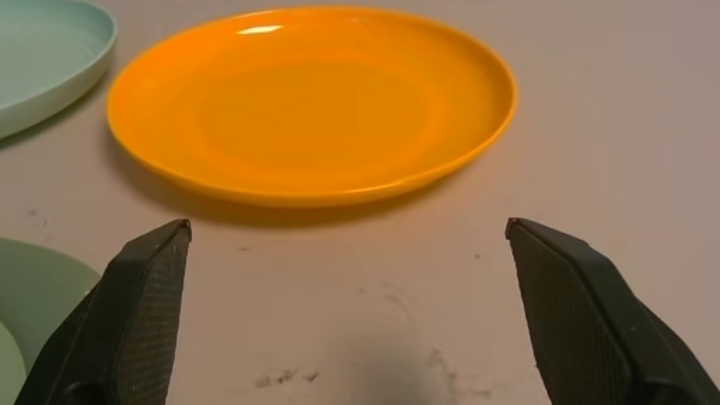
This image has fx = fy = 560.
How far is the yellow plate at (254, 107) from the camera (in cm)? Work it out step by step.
Real size ≈ 18.7 cm
Endpoints: (108, 107), (514, 107)
Size in the image = 514 − 108 = 406 px
Distance from the camera = focal length × real size ÷ size in the image = 560 × 18.7 ÷ 406 = 25.8 cm
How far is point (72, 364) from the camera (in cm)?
8.1
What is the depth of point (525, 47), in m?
0.350
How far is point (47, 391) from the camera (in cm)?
7.7
